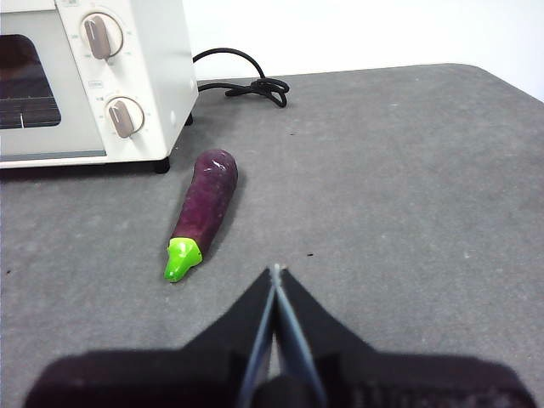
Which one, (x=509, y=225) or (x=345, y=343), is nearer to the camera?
(x=345, y=343)

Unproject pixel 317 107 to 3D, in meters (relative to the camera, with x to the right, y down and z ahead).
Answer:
(0.061, -0.151, 0.606)

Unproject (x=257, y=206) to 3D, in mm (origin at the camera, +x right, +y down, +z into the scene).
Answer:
(-22, 3, 381)

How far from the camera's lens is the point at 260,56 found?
74.5cm

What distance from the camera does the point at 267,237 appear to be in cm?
33.8

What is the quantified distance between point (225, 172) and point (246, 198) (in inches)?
1.51

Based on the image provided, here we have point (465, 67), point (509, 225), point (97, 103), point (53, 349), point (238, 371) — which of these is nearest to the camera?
point (238, 371)

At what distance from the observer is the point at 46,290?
0.970ft

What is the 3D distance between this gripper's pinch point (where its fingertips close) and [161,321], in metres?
0.165

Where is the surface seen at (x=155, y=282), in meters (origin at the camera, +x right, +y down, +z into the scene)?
(-0.095, 0.062, 0.298)

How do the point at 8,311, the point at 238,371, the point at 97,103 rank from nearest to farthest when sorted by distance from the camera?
the point at 238,371
the point at 8,311
the point at 97,103

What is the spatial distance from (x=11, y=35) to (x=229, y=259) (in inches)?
10.97

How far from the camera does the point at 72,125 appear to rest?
389 millimetres

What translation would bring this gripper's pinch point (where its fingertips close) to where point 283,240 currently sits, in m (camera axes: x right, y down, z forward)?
(0.004, 0.007, 0.201)

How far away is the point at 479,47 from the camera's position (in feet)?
2.460

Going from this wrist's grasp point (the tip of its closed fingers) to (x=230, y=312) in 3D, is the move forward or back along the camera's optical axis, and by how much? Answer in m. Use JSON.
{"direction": "back", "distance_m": 0.039}

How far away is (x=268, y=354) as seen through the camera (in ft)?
0.354

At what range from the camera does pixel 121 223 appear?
36.6 centimetres

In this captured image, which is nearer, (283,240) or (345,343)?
(345,343)

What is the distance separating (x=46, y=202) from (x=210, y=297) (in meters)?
0.235

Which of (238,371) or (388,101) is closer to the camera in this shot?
(238,371)

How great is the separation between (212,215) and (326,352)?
0.258 m

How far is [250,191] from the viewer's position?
40.4 cm

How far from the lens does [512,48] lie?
0.751m

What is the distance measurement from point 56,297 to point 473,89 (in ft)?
2.126

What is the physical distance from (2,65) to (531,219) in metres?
0.502

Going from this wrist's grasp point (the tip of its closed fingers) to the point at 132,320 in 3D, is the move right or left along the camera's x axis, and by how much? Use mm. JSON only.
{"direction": "left", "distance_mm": 102}
